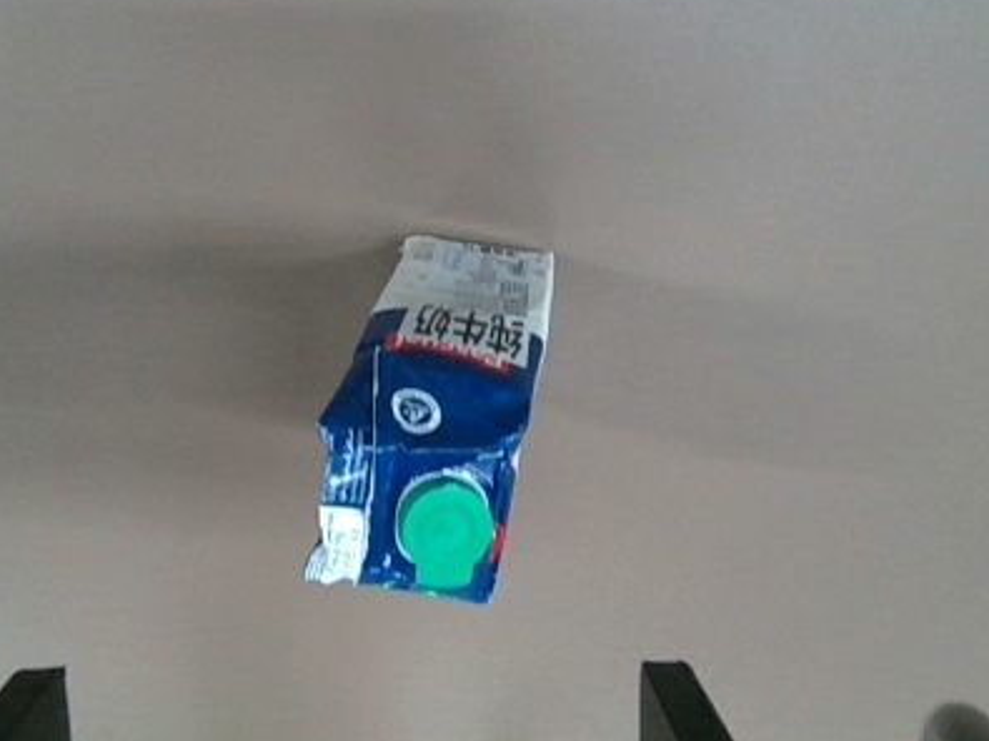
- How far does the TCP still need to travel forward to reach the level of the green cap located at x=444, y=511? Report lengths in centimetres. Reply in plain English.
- The approach-axis offset between the TCP and the green cap located at x=444, y=511 is 14.9 cm.
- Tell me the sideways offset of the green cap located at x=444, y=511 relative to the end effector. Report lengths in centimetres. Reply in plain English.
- To line the gripper up with the green cap located at x=444, y=511, it needs to move 2.0 cm right.
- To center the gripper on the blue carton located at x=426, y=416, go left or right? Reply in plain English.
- In the photo, the blue carton located at x=426, y=416 is found to the right of the gripper.
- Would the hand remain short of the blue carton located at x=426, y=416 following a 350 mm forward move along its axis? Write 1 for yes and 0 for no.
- 0
